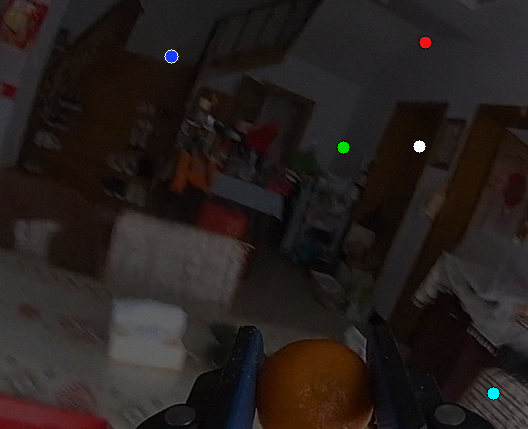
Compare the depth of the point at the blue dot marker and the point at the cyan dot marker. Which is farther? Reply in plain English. I think the point at the blue dot marker.
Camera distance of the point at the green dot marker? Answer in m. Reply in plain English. Maybe 5.31 m.
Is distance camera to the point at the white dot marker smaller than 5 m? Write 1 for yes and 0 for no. 1
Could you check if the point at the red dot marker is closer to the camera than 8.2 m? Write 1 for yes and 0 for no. 1
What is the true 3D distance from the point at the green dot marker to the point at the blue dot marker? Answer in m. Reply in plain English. The distance is about 2.57 m.
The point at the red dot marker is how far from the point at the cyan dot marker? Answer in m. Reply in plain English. About 4.27 m.
